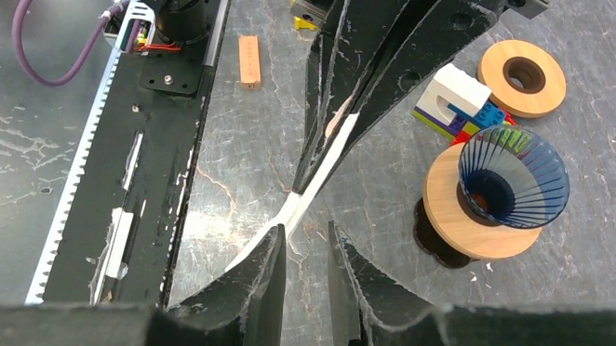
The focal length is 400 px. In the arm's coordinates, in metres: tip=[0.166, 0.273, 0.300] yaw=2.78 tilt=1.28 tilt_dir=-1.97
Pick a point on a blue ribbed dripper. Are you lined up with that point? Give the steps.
Blue ribbed dripper: at (514, 176)
Spot straight below the gripper: (272, 311)
Gap right in the picture: about 0.225 m
Gap up in the picture: about 0.118 m
Picture right, in the arm's axes = (cos(yaw), sin(yaw)) = (cos(2.78), sin(2.78)) = (-0.935, 0.354)
Picture up, in the arm's axes = (-sin(yaw), cos(yaw)) = (-0.354, -0.935)
Move = gap right * picture right + gap up * picture up = 0.225 * (-0.935, 0.354) + 0.118 * (-0.354, -0.935) = (-0.252, -0.031) m
Target = tip + move = (0.166, 0.273) + (-0.252, -0.031) = (-0.086, 0.242) m
Distance to move = sqrt((-0.252)^2 + (-0.031)^2) = 0.254 m
Lined up (within 0.02 m)? 0.254 >= 0.02, so no
